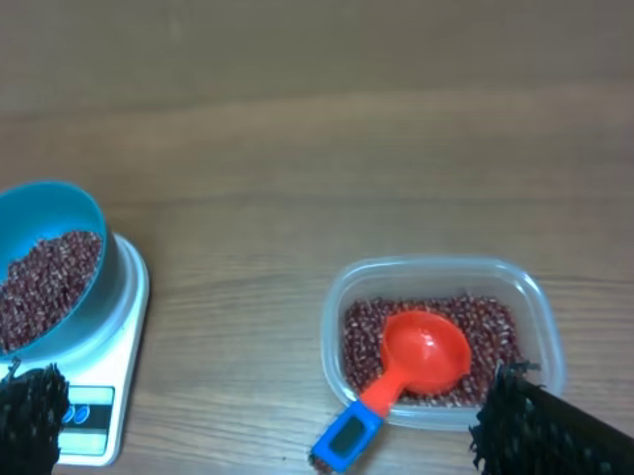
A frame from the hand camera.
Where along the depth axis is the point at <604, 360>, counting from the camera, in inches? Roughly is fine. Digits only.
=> 14
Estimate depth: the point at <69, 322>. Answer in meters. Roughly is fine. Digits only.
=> 0.31
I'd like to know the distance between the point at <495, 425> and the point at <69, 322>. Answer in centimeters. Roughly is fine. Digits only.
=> 32
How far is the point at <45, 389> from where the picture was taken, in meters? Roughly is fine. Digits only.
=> 0.08
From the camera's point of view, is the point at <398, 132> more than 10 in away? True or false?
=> True.
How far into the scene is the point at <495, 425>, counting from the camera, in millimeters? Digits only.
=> 95
